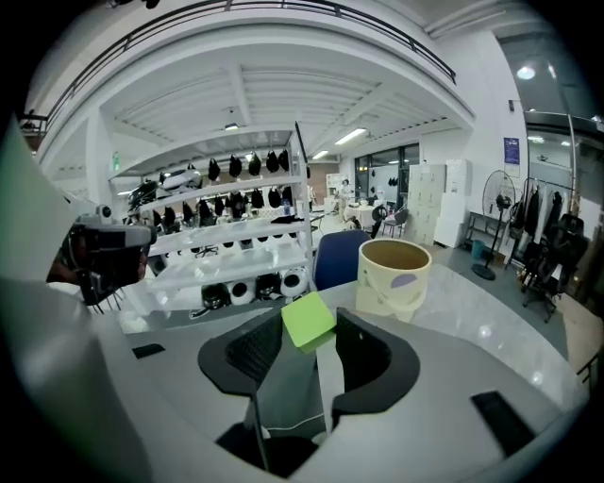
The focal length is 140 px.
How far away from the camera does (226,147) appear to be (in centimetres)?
118.1

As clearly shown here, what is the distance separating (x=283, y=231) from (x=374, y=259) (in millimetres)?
918

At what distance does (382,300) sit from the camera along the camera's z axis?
28.7 cm

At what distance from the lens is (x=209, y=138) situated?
2.667 feet

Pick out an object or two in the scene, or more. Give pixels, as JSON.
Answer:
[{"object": "lime-green toy block", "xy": [309, 321]}]

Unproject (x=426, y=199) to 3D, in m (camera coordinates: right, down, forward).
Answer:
(2.527, -0.894, 2.539)

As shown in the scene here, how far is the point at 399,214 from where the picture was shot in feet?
9.94

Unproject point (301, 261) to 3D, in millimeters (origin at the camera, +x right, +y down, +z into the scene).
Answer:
(-79, 208, 1389)

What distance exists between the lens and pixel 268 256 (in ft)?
5.12

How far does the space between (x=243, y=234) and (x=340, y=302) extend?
3.257 ft

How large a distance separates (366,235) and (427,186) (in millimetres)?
2928

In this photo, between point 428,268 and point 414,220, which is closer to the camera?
point 428,268

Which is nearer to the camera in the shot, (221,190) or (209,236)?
(221,190)

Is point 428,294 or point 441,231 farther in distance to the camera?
point 441,231

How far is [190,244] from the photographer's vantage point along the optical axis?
3.439 ft

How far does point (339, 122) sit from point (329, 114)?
0.30 meters

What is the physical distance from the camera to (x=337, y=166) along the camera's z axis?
5.30m

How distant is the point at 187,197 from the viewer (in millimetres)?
913
